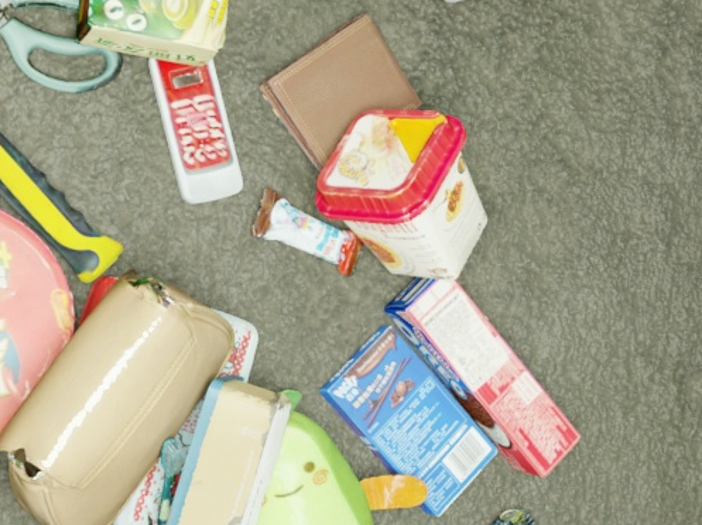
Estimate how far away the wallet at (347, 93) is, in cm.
115.3
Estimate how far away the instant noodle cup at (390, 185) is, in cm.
111.2
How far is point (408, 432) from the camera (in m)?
1.143
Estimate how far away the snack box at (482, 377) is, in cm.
116.9
